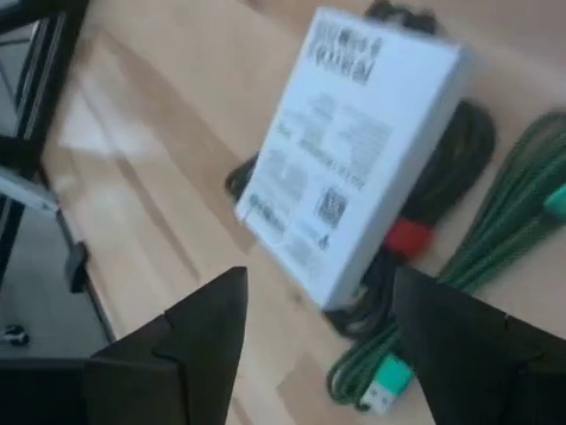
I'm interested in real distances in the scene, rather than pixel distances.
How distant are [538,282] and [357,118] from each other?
98mm

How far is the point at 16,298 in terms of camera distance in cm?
308.7

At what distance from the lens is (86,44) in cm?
46.6

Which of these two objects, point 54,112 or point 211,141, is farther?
point 54,112

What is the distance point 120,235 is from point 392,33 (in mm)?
321

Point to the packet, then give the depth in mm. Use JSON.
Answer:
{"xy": [356, 206], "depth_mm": 156}

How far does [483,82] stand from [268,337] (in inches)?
7.26

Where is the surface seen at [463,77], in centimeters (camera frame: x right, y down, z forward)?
(6.3, -4.7, 13.3)

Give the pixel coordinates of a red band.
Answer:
(416, 236)

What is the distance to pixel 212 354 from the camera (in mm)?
73

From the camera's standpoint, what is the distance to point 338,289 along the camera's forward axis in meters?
0.163

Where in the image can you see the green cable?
[516,201]

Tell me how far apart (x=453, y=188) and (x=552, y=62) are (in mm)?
62

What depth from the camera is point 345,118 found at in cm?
16.3

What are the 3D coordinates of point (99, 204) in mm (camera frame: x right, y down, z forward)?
(-198, -9, 416)

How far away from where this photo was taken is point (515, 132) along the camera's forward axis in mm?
160

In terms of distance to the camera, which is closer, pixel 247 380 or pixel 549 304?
pixel 549 304

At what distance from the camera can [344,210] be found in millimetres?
160

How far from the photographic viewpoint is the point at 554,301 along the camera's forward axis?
0.147m

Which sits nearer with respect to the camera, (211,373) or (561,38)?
(211,373)
